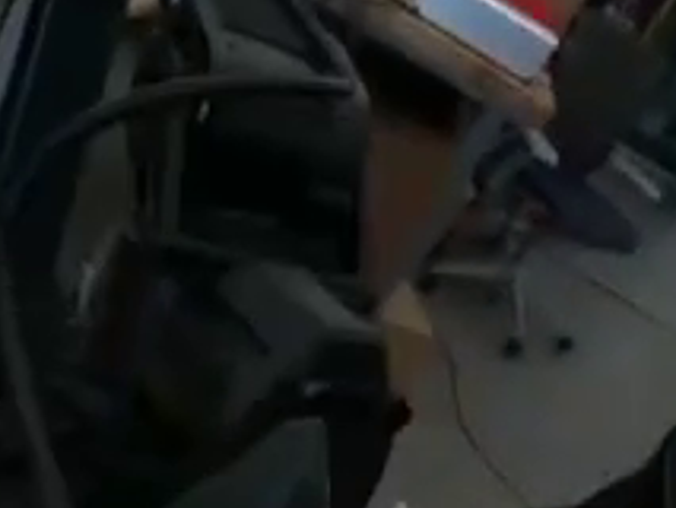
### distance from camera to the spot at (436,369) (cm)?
317.0 cm

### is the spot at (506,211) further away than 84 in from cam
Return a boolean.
true

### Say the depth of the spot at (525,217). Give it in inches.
138.0 in

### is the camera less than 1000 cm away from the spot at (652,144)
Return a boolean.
true

